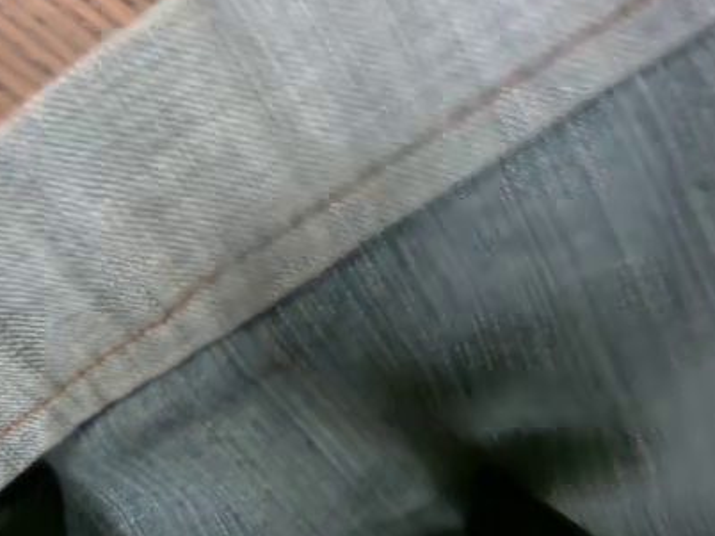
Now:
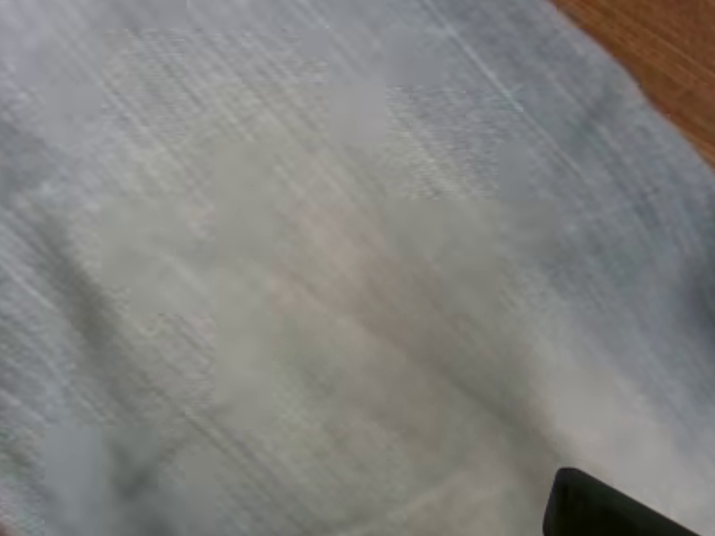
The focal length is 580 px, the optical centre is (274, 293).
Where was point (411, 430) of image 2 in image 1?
out of view
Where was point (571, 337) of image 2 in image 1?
out of view
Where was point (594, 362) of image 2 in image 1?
out of view
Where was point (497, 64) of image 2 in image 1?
out of view
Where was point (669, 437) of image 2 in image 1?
out of view
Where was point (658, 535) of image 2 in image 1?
on the gripper
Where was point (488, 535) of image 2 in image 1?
out of view
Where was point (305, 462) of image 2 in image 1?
out of view
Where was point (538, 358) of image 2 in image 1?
out of view
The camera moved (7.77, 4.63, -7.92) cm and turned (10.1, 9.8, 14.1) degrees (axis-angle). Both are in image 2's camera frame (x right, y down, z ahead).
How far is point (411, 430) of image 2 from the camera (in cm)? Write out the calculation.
Match in image 1: out of view, so can't triangulate
Estimated depth ~ 19.9 cm
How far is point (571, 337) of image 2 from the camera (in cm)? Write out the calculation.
Match in image 1: out of view, so can't triangulate
Estimated depth ~ 21.0 cm
